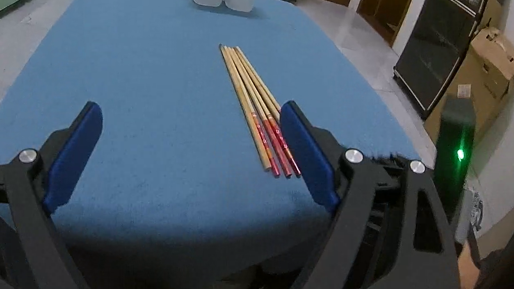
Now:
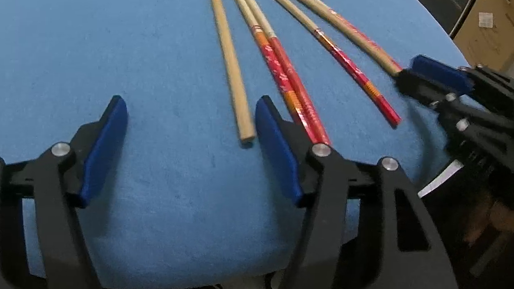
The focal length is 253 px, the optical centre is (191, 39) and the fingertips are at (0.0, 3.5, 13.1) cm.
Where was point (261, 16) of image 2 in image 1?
[258, 107]
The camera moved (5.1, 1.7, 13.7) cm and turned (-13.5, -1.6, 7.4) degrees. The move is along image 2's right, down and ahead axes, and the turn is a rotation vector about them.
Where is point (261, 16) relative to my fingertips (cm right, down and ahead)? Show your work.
In image 1: (258, 107)
Lens distortion: too large to triangulate
Depth by eye ≈ 17.4 cm
Right of the camera ≈ 5.0 cm
Down from the camera ≈ -1.6 cm
From the fingertips = (right, down, depth) − fingertips = (5.0, -1.6, 17.4) − (0.0, 3.5, 13.1) = (5.0, -5.1, 4.3) cm
Between the fingers? no
